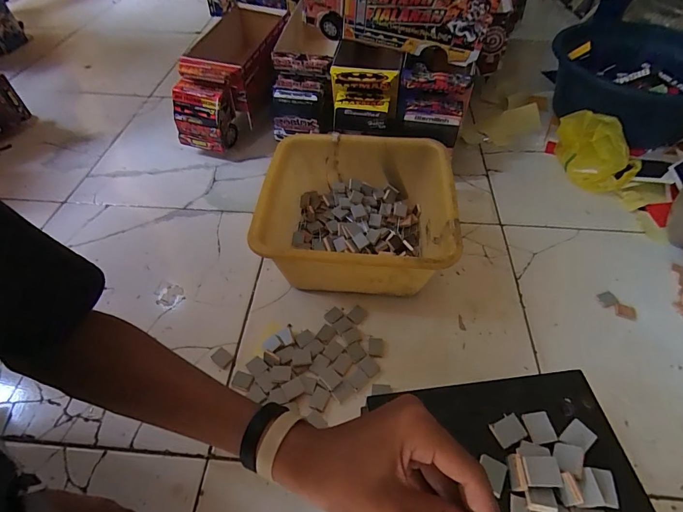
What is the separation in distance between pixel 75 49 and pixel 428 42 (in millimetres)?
1295

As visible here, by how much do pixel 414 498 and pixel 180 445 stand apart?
0.315 metres

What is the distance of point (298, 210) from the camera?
0.657 m

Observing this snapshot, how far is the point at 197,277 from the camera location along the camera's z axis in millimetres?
594

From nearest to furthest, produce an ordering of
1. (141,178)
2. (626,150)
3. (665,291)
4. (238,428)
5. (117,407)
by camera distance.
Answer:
(238,428)
(117,407)
(665,291)
(626,150)
(141,178)

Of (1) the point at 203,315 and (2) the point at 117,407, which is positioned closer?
(2) the point at 117,407

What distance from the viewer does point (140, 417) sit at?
30.9cm

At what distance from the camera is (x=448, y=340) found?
51.9cm

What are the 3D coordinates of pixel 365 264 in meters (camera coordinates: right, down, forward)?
(0.029, 0.010, 0.458)

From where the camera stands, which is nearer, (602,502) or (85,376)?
(602,502)

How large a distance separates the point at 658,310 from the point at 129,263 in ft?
2.601

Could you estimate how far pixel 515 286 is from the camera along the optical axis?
577 mm

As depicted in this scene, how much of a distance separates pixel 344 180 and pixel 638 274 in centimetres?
48.1

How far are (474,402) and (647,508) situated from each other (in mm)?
140

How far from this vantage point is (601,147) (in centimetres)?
69.5

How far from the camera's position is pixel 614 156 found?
0.685 m

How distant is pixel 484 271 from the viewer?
0.599 m

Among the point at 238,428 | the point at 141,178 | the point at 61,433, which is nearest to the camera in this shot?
the point at 238,428

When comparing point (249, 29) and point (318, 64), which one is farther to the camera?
point (249, 29)

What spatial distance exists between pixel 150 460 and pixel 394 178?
0.525m

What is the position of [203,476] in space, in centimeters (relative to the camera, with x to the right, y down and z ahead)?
(-15.2, 24.4, 42.1)

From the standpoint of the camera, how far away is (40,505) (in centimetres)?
32.4

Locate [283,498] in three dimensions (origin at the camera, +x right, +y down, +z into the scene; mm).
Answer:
(-61, 259, 407)
